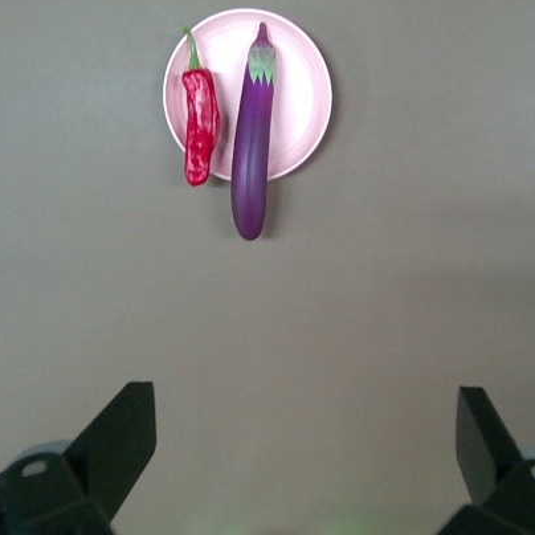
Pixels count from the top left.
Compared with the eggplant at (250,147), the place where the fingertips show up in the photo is lower.
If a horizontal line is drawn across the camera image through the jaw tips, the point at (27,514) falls below it.
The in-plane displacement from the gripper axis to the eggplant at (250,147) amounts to 9cm left and 11cm up.
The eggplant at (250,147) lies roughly 45cm from the fingertips.
